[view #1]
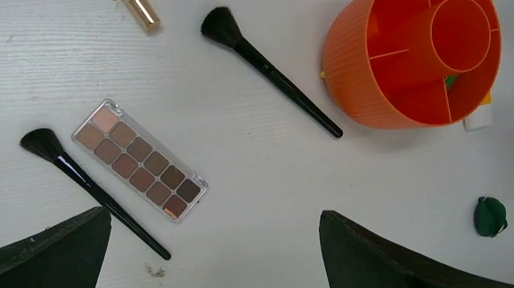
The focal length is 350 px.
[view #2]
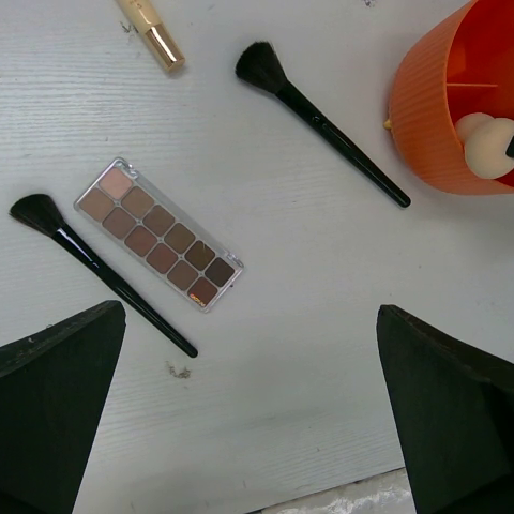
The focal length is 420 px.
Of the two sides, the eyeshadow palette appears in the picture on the left.
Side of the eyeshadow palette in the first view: left.
